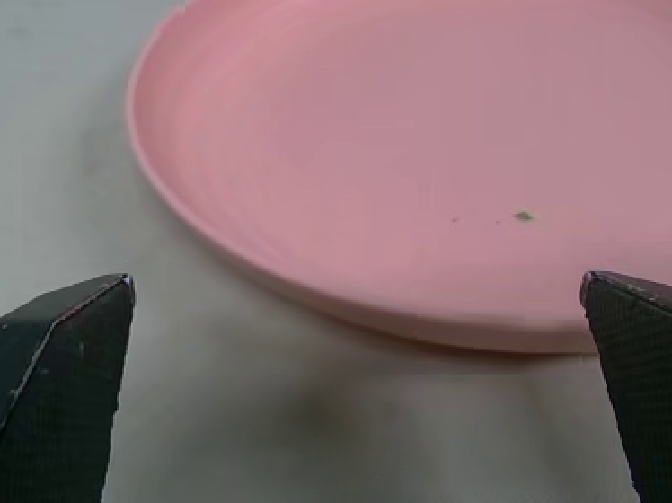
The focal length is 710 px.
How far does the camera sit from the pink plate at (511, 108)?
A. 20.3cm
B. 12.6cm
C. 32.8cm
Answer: A
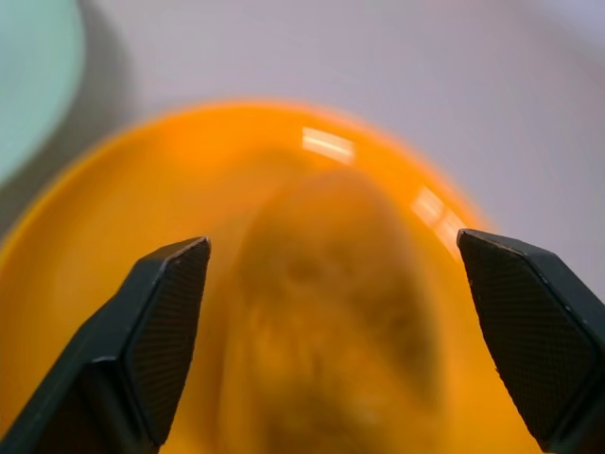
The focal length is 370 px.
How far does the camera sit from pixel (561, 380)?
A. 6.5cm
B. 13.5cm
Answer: A
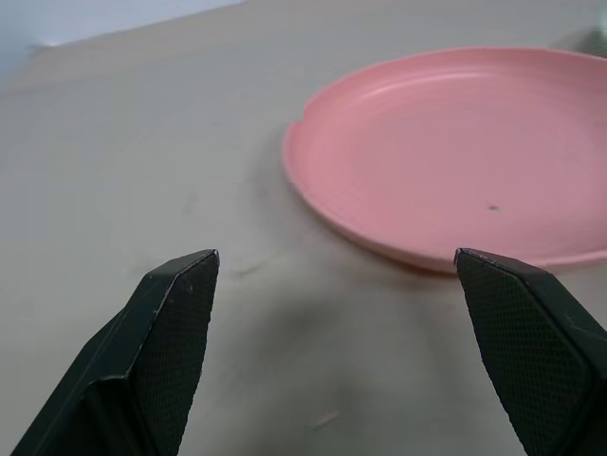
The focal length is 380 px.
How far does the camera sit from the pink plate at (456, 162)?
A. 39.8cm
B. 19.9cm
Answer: B
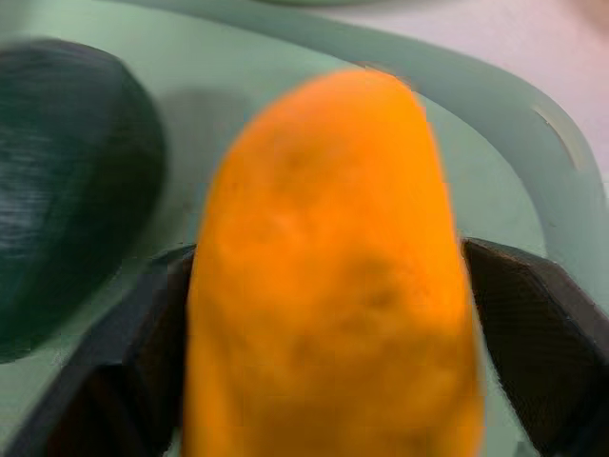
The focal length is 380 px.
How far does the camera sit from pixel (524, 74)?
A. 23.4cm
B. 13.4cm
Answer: B
